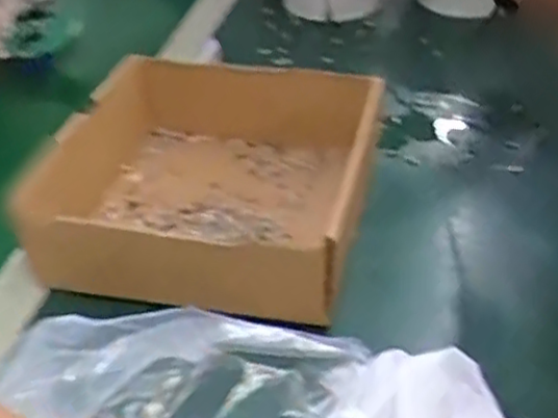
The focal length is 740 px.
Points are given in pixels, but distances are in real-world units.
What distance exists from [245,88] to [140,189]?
11.9cm

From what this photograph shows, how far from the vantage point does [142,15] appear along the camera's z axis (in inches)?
41.24

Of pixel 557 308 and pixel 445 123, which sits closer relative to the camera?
pixel 557 308

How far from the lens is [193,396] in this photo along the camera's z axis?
39.0cm

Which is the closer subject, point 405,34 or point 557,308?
point 557,308

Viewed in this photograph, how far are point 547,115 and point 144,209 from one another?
35.9 cm

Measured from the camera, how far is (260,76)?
23.64 inches

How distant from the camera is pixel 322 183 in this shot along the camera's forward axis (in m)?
0.56

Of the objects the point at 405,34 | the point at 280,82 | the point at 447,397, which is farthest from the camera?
the point at 405,34

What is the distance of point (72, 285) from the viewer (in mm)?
485

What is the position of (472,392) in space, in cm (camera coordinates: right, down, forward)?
(9.4, 9.0, 36.0)

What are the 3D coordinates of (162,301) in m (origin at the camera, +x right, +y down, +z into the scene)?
(-0.074, 0.059, 0.477)

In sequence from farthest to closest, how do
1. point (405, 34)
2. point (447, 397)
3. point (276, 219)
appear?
point (405, 34) → point (276, 219) → point (447, 397)

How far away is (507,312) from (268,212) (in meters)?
0.18

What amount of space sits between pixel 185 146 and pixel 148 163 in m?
0.04

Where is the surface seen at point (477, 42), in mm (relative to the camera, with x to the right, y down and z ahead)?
(186, -157, 690)

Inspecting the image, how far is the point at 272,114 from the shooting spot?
61.1 cm

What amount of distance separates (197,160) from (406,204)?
0.17 meters

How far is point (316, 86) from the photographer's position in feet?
1.91

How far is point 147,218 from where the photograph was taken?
54.2 cm

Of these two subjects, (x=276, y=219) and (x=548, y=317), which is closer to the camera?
(x=548, y=317)

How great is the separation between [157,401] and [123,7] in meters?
0.79

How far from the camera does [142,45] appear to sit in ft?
3.52
